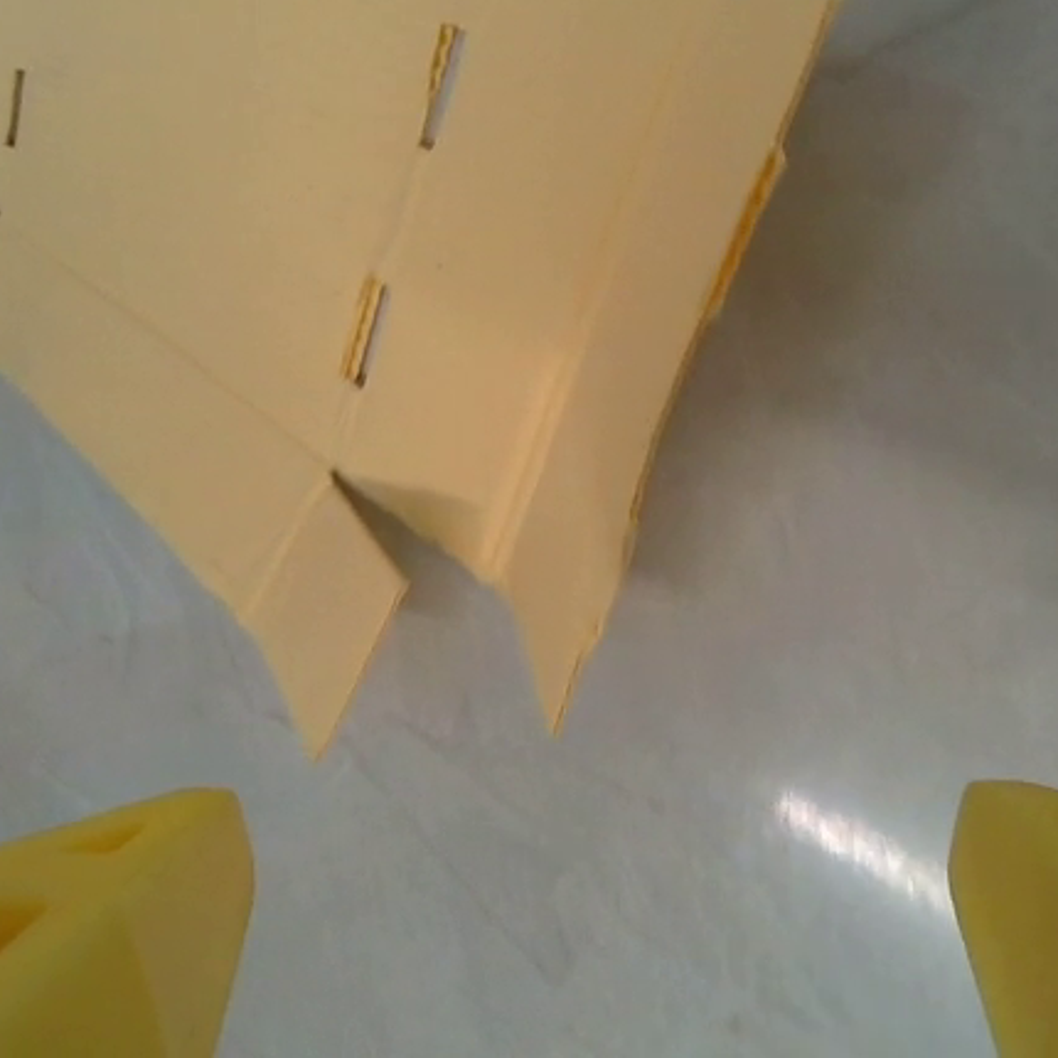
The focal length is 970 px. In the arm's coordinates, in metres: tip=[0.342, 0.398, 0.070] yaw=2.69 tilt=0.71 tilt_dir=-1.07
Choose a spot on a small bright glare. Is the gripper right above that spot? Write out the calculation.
Small bright glare: at (852, 845)
Spot straight below the gripper: (813, 693)
Error right in the picture ≈ 0.006 m
Error up in the picture ≈ -0.022 m
Picture right, in the arm's axes = (cos(yaw), sin(yaw)) = (cos(2.69), sin(2.69)) = (-0.900, 0.436)
Picture up, in the arm's axes = (-sin(yaw), cos(yaw)) = (-0.436, -0.900)
Move = error right × picture right + error up × picture up = 0.006 × (-0.900, 0.436) + (-0.022) × (-0.436, -0.900) = (0.004, 0.022) m
Goal = tip + move = (0.342, 0.398) + (0.004, 0.022) = (0.346, 0.420) m
Distance to move = √(0.004² + 0.022²) = 0.022 m
Lined up (within 0.02 m)? 0.022 ≥ 0.02, so no
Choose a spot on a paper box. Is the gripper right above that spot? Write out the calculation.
Paper box: at (252, 173)
Spot straight below the gripper: (813, 693)
Error right in the picture ≈ -0.118 m
Error up in the picture ≈ 0.088 m
Picture right, in the arm's axes = (cos(yaw), sin(yaw)) = (cos(2.69), sin(2.69)) = (-0.900, 0.436)
Picture up, in the arm's axes = (-sin(yaw), cos(yaw)) = (-0.436, -0.900)
Move = error right × picture right + error up × picture up = -0.118 × (-0.900, 0.436) + 0.088 × (-0.436, -0.900) = (0.068, -0.131) m
Goal = tip + move = (0.342, 0.398) + (0.068, -0.131) = (0.410, 0.267) m
Distance to move = √(0.068² + (-0.131)²) = 0.148 m
Lined up (within 0.02 m)? 0.148 ≥ 0.02, so no
